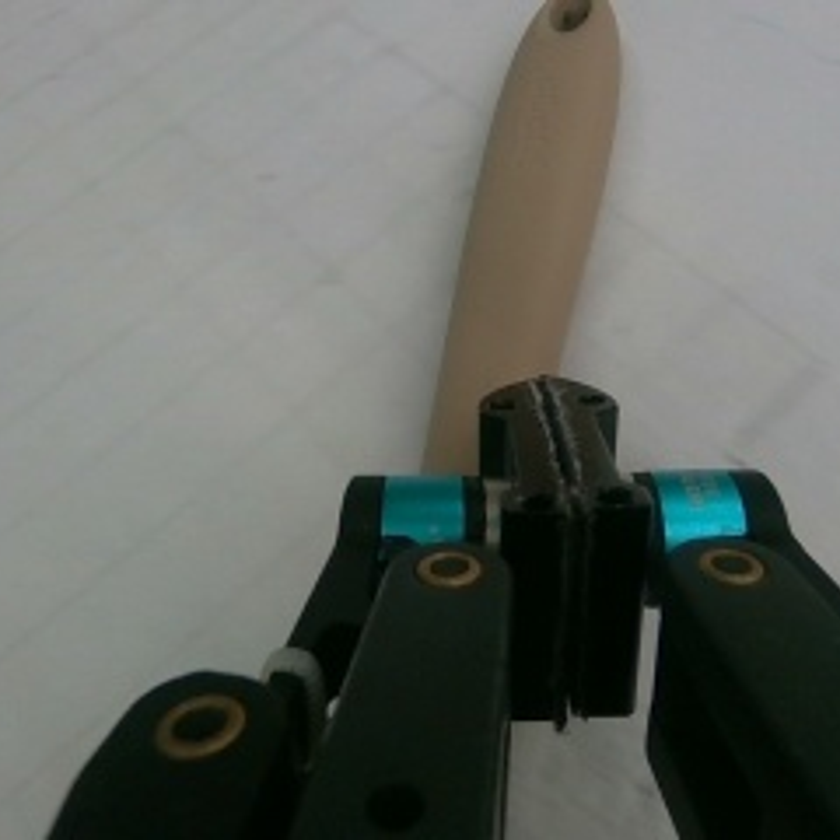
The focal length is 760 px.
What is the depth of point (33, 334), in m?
0.151
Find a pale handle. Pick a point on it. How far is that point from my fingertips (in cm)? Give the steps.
Where the fingertips would meet: at (521, 463), depth ≈ 11.2 cm
Pale handle: at (537, 201), depth ≈ 13.6 cm
Ahead = object depth - fingertip depth = 13.6 - 11.2 = 2.4 cm
Right of the fingertips ≈ 0.5 cm
Down from the fingertips ≈ -4.5 cm
Straight-line distance = √(ahead² + right² + down²) = √(2.4² + 0.5² + (-4.5)²) = 5.1 cm
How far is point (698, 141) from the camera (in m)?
0.152
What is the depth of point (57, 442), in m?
0.140
